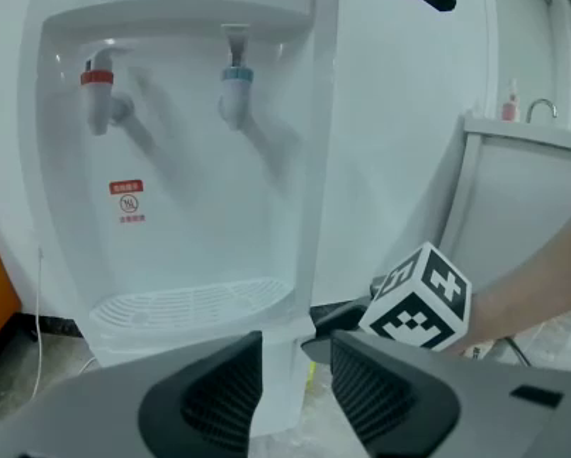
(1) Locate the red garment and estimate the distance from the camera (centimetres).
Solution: No red garment in view, so I can't say.
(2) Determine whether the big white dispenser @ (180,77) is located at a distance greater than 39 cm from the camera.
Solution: Nope.
